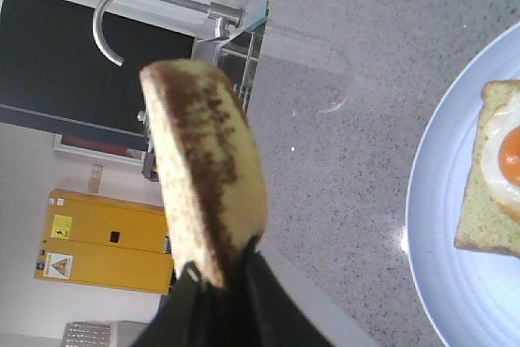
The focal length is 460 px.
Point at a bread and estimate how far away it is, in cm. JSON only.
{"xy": [204, 143], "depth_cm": 10.1}
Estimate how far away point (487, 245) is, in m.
0.29
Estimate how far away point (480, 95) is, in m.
0.33
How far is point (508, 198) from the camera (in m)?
0.27
